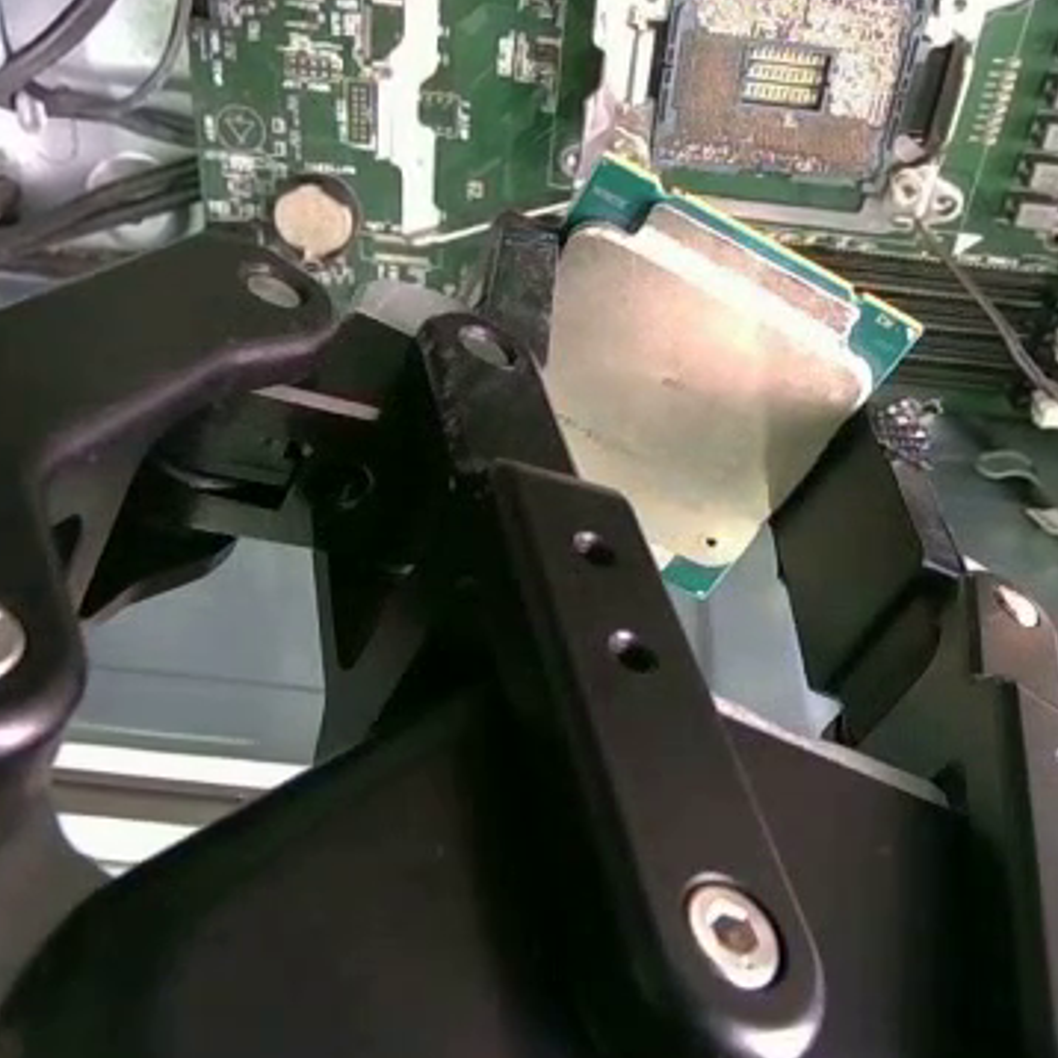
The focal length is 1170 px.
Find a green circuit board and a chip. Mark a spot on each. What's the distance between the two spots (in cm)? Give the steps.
Green circuit board: at (453, 7), depth ≈ 27.4 cm
Chip: at (787, 60), depth ≈ 27.6 cm
Difference across the image ≈ 8.0 cm
Depth difference = 27.6 − 27.4 = 0.2 cm
Distance = √(difference across the image² + depth difference²) = √(8.0² + 0.2²) = 8.0 cm
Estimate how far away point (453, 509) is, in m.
0.096
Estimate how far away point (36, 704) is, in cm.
6.3
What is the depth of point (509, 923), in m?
0.066
